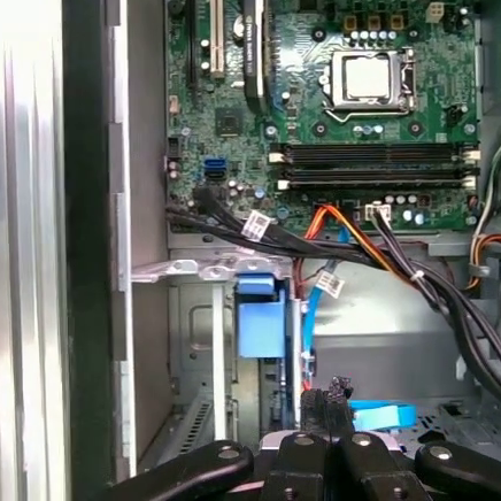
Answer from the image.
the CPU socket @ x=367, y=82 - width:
51 mm
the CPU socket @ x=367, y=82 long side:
71 mm
